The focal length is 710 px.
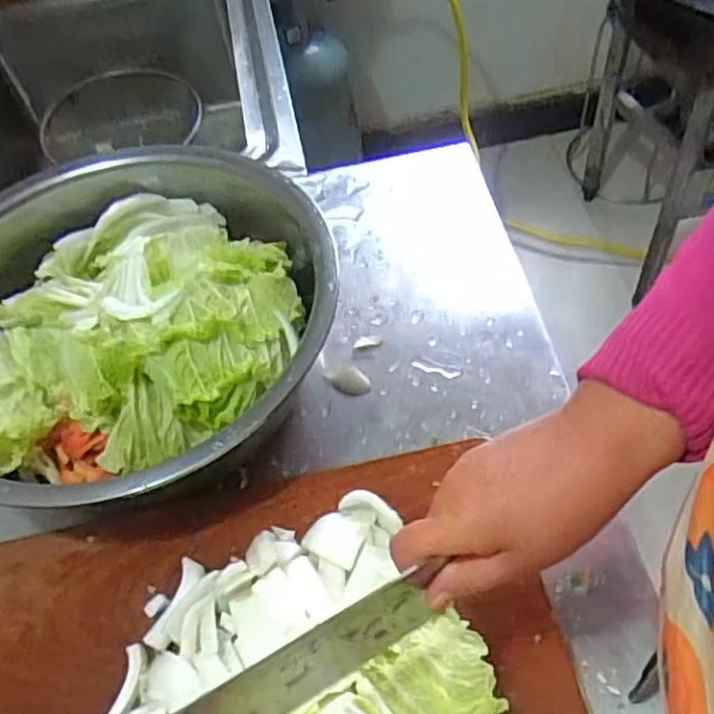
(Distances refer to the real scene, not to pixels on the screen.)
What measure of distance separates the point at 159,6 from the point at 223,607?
0.944m

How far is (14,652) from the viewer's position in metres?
0.521

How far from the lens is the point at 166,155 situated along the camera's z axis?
684mm

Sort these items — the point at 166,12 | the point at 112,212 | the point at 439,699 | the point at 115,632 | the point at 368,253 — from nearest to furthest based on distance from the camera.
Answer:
the point at 439,699 → the point at 115,632 → the point at 112,212 → the point at 368,253 → the point at 166,12

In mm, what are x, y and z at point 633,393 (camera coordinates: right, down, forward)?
(139, 19, 351)

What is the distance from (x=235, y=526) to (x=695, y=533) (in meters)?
0.364

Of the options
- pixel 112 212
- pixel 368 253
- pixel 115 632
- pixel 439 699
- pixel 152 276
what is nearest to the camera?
pixel 439 699

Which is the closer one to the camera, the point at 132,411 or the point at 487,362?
the point at 132,411

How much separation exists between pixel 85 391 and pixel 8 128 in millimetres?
773

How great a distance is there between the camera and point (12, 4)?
1046mm

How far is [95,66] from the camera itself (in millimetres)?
1140

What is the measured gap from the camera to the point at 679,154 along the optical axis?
44.5 cm

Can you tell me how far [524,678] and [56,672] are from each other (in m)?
0.337

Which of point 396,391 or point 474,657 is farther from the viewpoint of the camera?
point 396,391

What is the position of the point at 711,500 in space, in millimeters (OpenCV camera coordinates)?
(144, 58, 279)

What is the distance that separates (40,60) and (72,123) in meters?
0.138

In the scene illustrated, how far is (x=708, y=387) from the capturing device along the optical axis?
33.4 cm

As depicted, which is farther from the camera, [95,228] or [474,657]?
[95,228]

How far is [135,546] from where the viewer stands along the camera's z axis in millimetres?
559

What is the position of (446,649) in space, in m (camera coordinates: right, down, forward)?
(0.058, 0.191, 0.449)

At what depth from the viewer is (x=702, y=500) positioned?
289 millimetres

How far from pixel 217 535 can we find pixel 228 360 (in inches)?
5.50

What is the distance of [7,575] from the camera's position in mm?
555
